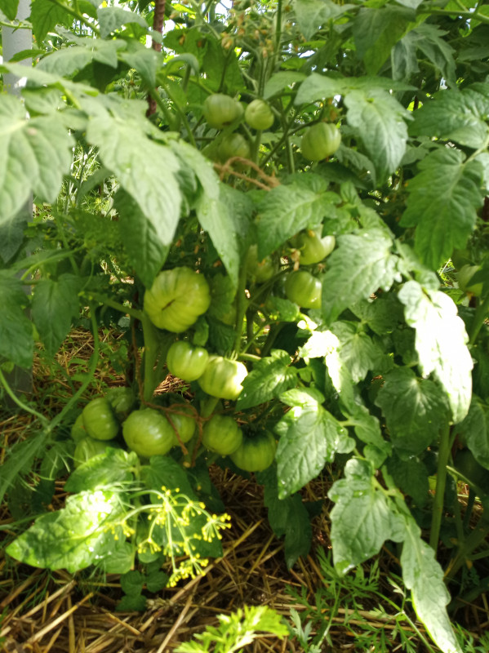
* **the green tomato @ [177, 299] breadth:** 7.4 cm
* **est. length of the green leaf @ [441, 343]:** 14.4 cm
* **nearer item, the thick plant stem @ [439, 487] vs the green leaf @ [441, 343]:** the green leaf
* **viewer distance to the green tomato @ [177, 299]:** 84.9 cm
